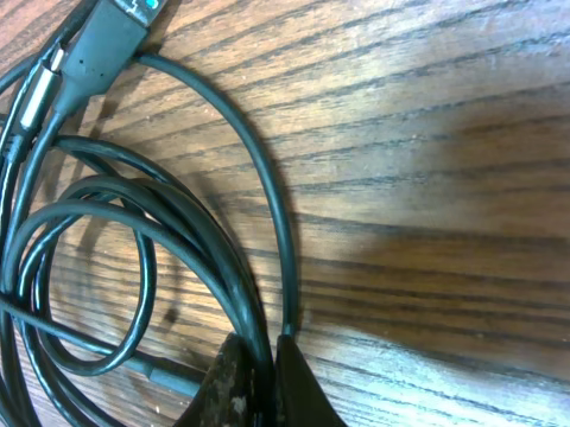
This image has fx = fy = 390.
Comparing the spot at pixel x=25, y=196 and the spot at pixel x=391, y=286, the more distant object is the spot at pixel x=25, y=196.
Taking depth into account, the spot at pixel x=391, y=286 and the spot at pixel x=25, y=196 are 12.3cm apart.
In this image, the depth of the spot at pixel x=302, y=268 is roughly 10.7cm.
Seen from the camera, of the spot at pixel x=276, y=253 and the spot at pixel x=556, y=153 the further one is the spot at pixel x=276, y=253.
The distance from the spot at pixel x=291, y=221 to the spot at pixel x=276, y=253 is 1.1cm.
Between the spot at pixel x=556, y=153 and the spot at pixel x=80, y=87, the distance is 12.2cm.
